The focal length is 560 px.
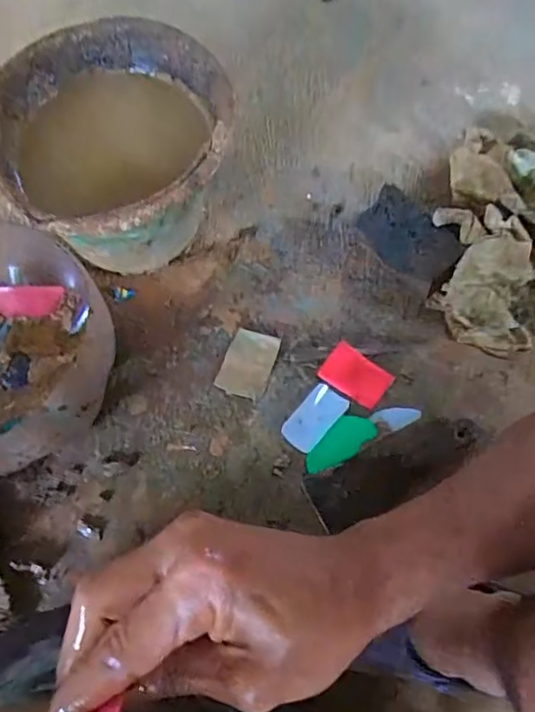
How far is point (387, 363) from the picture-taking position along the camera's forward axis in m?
0.630

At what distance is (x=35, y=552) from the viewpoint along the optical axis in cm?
53.6

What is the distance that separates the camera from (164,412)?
0.605 meters

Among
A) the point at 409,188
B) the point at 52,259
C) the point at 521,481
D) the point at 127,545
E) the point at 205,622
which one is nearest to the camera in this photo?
the point at 205,622

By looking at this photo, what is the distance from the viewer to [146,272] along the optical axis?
67.0cm

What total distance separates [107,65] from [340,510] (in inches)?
21.90

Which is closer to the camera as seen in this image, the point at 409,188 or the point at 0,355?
the point at 0,355

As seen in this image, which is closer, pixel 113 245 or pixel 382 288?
pixel 113 245

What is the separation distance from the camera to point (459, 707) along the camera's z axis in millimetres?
496

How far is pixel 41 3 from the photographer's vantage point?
102.9 cm

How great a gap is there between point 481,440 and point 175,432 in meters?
0.320

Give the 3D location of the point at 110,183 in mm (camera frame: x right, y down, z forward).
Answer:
(-187, -205, 670)

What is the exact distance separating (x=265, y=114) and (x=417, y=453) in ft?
1.623

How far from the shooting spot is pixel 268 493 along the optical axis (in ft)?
1.881

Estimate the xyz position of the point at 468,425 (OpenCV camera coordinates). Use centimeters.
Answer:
(21.1, 7.4, 60.0)

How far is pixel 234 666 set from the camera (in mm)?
217

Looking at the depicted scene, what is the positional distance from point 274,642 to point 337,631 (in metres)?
0.029

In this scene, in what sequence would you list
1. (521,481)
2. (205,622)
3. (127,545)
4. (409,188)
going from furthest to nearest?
1. (409,188)
2. (127,545)
3. (521,481)
4. (205,622)

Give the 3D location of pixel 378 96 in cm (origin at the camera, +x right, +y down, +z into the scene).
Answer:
(14.8, -35.0, 79.5)

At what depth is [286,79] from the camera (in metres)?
0.784

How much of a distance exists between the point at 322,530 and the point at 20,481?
317mm

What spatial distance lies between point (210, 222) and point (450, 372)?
33.7 centimetres
